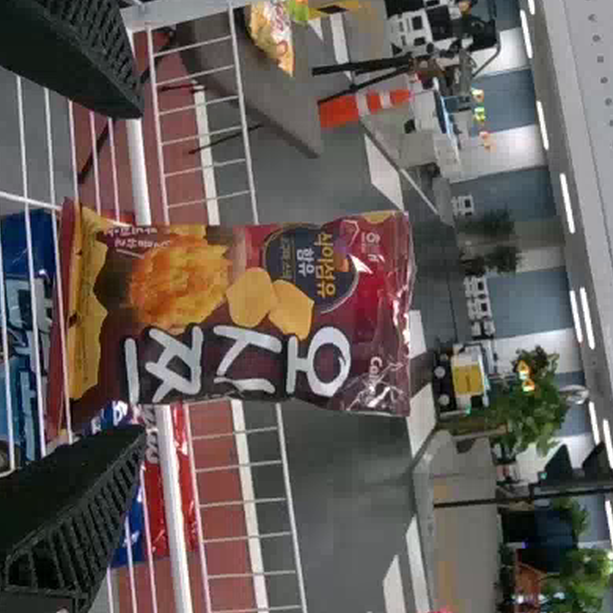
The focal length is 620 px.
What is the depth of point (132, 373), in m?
0.39
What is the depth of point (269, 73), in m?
1.48
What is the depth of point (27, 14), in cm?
10.7
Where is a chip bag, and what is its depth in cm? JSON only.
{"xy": [183, 312], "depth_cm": 40.0}
